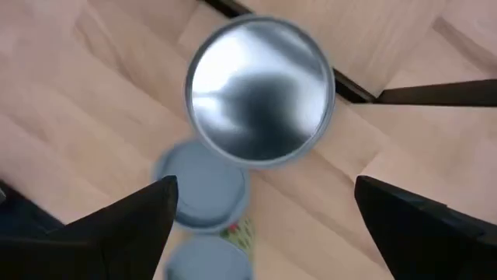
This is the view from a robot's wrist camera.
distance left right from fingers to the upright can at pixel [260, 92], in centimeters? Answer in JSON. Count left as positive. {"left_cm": 0.4}
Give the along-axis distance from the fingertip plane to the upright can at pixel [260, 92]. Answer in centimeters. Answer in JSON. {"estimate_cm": 2.3}
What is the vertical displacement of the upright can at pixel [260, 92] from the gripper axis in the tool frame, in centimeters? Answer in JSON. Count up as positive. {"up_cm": 3.6}
